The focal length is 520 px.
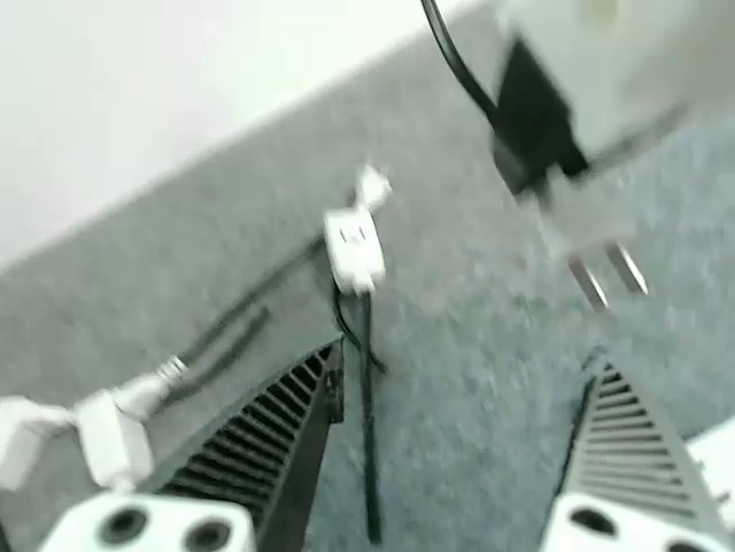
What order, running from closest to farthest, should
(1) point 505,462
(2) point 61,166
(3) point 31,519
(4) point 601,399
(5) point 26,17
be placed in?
(4) point 601,399 → (1) point 505,462 → (3) point 31,519 → (5) point 26,17 → (2) point 61,166

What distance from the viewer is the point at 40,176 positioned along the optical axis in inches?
16.33

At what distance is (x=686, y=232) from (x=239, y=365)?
0.817ft

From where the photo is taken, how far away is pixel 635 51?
0.097m

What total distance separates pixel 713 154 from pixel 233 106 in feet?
1.163

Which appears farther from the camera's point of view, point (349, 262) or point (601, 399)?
point (349, 262)

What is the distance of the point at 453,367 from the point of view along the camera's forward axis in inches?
10.15

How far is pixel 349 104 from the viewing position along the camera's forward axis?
16.81 inches

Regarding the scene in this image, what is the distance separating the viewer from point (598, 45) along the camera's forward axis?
102mm

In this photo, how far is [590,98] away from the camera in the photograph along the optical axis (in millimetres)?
107

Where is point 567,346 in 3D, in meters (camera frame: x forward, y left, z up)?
(0.247, -0.095, -0.033)

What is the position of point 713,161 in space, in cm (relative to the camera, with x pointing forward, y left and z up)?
(28.5, -19.0, 6.4)

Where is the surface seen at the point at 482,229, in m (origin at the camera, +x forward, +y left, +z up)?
(0.305, -0.068, 0.028)

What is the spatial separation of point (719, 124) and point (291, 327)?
0.899 ft

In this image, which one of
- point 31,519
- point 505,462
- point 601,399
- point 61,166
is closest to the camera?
point 601,399

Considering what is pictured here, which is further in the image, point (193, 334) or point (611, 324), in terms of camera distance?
point (193, 334)

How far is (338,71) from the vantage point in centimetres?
46.4

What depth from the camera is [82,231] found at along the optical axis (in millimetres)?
435

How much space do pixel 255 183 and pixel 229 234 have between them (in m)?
0.051

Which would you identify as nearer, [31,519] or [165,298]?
[31,519]

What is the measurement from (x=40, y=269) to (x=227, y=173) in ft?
0.558

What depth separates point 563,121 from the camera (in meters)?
0.115

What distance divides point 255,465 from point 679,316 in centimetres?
22.2
